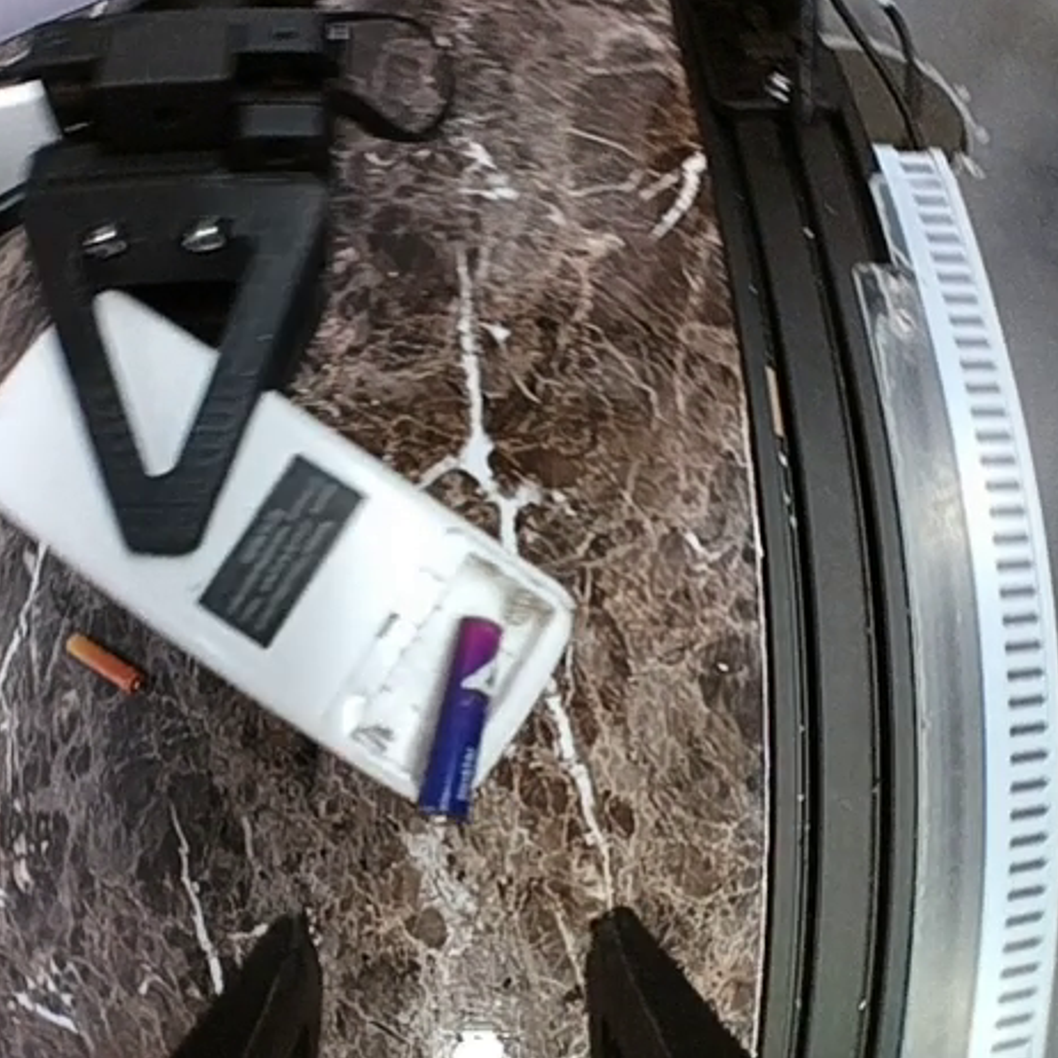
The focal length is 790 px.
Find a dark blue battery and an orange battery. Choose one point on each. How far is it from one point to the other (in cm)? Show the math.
Dark blue battery: pixel (461, 715), depth ≈ 15.0 cm
Orange battery: pixel (101, 660), depth ≈ 32.6 cm
Gap in the image plane ≈ 15.6 cm
Depth gap = 32.6 - 15.0 = 17.6 cm
Distance = √(gap in the image plane² + depth gap²) = √(15.6² + 17.6²) = 23.5 cm
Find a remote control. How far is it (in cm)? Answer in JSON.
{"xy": [385, 601], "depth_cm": 15.5}
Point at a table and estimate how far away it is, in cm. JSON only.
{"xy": [640, 319], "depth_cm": 31.9}
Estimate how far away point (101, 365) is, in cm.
14.4
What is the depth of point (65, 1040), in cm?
29.2
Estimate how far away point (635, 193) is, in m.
0.34
